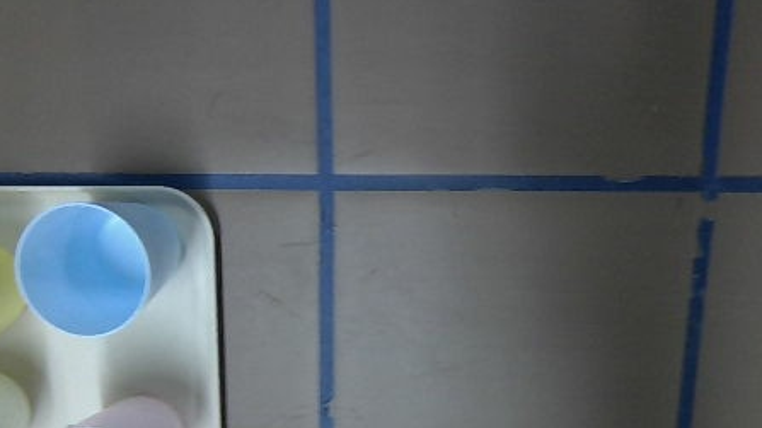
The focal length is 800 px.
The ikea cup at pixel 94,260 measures 86 mm across.
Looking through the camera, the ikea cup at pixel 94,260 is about 496 mm away.
